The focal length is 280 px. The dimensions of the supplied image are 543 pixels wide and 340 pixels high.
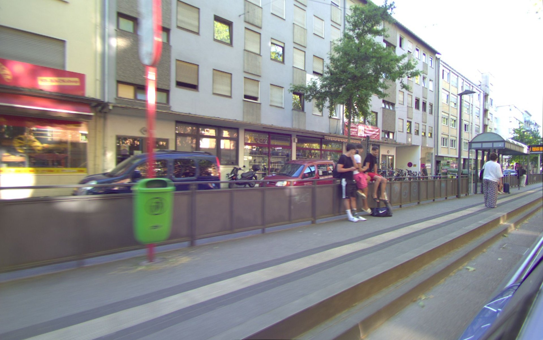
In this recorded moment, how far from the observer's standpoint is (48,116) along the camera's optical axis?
409 inches

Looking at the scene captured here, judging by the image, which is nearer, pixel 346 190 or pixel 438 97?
pixel 346 190

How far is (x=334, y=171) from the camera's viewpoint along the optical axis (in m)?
6.86

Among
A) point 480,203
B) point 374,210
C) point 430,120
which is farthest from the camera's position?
point 430,120

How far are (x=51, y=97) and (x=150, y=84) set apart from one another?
8.97 meters

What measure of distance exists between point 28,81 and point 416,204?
536 inches

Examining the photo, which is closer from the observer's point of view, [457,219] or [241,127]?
[457,219]

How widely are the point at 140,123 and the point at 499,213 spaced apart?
13.1 meters

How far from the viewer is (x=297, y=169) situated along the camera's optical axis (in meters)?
13.5

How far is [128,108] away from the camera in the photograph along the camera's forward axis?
11063 mm

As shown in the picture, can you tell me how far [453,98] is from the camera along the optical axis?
127ft

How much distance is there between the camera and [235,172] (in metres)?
14.9

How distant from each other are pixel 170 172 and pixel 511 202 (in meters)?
11.3

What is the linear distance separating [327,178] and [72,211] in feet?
15.6

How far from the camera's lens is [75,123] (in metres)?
10.9

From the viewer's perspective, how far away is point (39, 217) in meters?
3.08

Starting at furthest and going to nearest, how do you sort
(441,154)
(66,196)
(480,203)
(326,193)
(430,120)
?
(441,154)
(430,120)
(480,203)
(326,193)
(66,196)

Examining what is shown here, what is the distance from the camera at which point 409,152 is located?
33.1 meters

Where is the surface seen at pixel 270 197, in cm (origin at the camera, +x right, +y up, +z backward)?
(5, -56, -527)

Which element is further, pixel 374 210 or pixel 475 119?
pixel 475 119

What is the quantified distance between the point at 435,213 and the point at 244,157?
10.7m

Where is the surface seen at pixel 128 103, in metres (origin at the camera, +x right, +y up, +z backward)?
(-5.45, 2.36, -10.99)

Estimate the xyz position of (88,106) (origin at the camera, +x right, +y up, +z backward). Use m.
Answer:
(-7.13, 2.28, -11.14)
